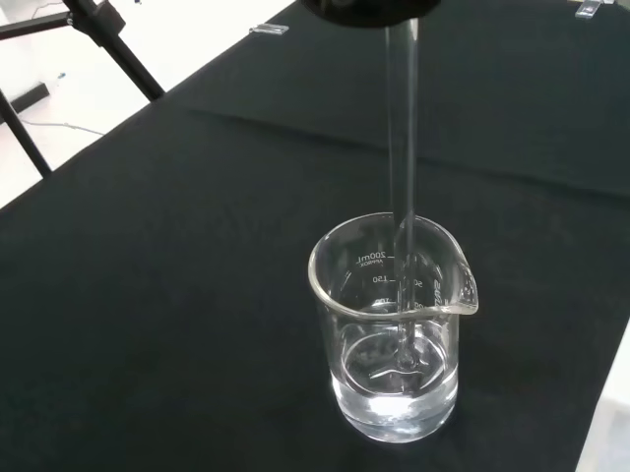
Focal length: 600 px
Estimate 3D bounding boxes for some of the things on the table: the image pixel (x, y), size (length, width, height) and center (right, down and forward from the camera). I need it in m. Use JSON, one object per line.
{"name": "clear glass beaker", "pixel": [395, 374], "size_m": [0.065, 0.064, 0.096], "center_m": [0.036, 0.047, 0.291]}

